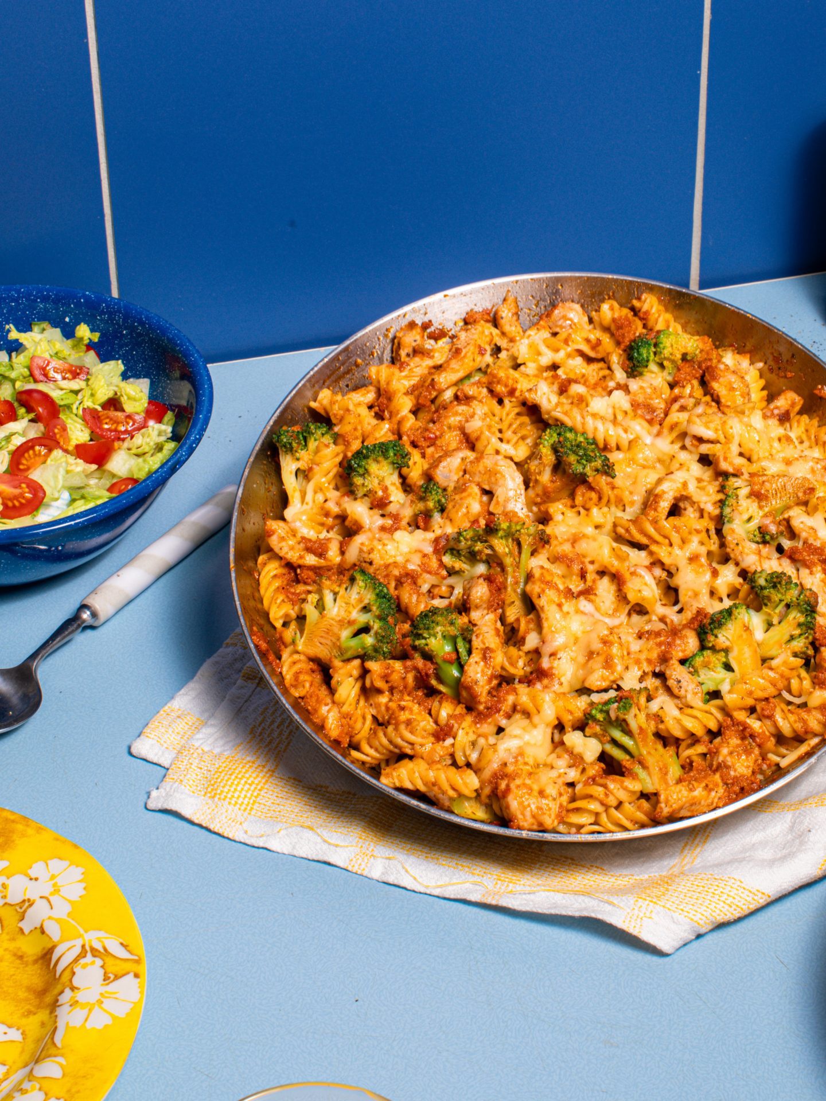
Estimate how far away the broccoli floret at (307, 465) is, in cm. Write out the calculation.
Opposite edges: (299, 425), (299, 519)
Real size ~ 4.9 cm
Apparent size = 519 - 425 = 94 px
Focal length ~ 2640 px
Depth = focal length * real size / apparent size = 2640 * 4.9 / 94 = 137.6 cm
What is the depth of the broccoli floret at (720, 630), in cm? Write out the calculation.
Opposite edges: (738, 602), (708, 648)
Real size ~ 2.7 cm
Apparent size = sqrt((738 - 708)**2 + (648 - 602)**2) = 55 px
Depth = focal length * real size / apparent size = 2640 * 2.7 / 55 = 129.6 cm
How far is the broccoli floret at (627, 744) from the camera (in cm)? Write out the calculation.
Opposite edges: (611, 697), (659, 791)
Real size ~ 5.1 cm
Apparent size = sqrt((659 - 611)**2 + (791 - 697)**2) = 106 px
Depth = focal length * real size / apparent size = 2640 * 5.1 / 106 = 127.0 cm
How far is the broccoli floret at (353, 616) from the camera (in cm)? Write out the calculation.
Opposite edges: (299, 643), (396, 643)
Real size ~ 4.8 cm
Apparent size = 396 - 299 = 97 px
Depth = focal length * real size / apparent size = 2640 * 4.8 / 97 = 130.6 cm
